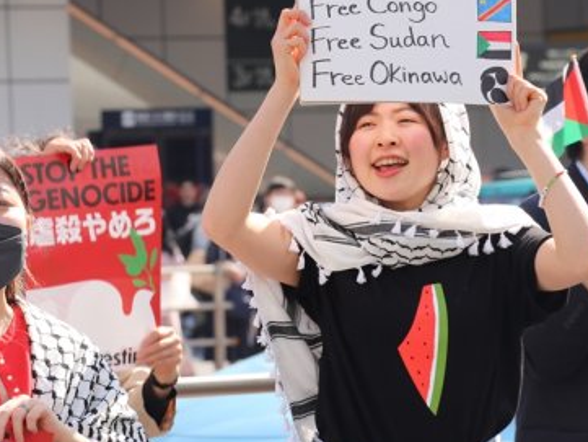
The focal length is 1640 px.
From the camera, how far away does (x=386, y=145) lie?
344 cm

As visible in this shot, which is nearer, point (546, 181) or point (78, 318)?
point (546, 181)

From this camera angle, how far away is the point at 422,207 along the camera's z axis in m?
3.47

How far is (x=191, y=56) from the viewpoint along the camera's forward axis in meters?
33.5

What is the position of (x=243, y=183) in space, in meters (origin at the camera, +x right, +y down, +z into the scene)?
(-0.10, -0.08, 3.38)

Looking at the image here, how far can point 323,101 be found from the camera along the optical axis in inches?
134

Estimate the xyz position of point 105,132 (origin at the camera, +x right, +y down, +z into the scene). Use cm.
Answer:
(-344, -160, 2992)

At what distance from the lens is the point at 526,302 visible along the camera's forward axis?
3467 millimetres

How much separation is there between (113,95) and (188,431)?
83.9ft

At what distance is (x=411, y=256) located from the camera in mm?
3404

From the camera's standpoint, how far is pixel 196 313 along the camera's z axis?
54.1 feet

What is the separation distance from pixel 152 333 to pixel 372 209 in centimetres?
66

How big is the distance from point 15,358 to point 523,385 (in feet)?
5.05

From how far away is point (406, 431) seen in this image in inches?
132

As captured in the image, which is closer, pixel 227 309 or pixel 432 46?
pixel 432 46

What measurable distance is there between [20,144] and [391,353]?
155cm

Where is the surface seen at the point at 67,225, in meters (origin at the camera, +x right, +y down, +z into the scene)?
(-0.61, 0.01, 4.43)

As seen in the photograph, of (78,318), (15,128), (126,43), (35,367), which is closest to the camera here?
(35,367)

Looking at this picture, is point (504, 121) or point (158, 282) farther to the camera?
point (158, 282)

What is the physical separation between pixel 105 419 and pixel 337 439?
0.49 m

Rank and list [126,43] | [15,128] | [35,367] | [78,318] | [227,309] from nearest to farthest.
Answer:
1. [35,367]
2. [78,318]
3. [227,309]
4. [15,128]
5. [126,43]

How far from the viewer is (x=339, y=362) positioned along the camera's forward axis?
3.44 m

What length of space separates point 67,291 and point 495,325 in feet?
4.72
